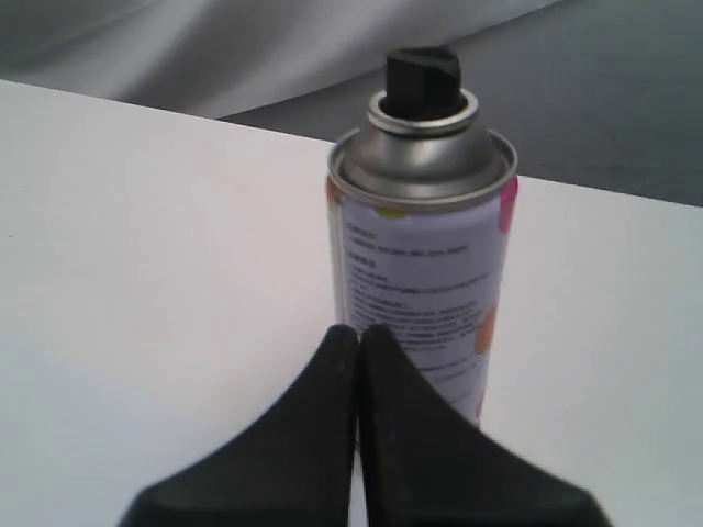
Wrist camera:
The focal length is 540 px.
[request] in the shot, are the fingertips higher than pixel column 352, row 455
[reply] yes
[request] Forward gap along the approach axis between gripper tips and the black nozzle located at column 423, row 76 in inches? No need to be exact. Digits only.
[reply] 2
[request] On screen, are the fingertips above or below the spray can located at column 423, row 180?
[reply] below
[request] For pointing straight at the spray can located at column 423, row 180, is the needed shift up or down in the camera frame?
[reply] up
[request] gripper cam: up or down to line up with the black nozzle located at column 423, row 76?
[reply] up
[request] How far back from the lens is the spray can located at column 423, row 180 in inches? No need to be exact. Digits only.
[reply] 6
